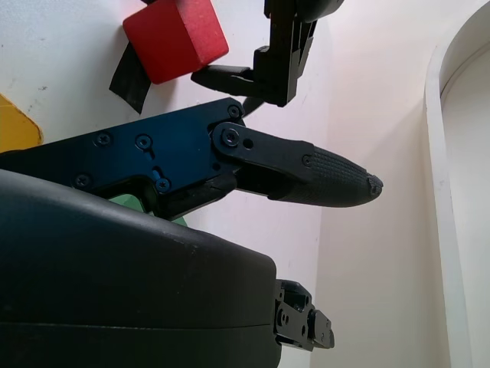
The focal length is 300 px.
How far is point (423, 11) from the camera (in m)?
0.908
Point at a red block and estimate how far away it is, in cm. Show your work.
Pixel: (176, 36)
Edge pixels: (137, 53), (216, 17)
Apparent span = sqrt((216 - 137)^2 + (53 - 17)^2) = 87 px
Physical span ≈ 6.2 cm
Distance = focal length * physical span / apparent span = 300 * 6.2 / 87 = 21.4 cm
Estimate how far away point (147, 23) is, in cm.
19.8
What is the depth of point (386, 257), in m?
0.727
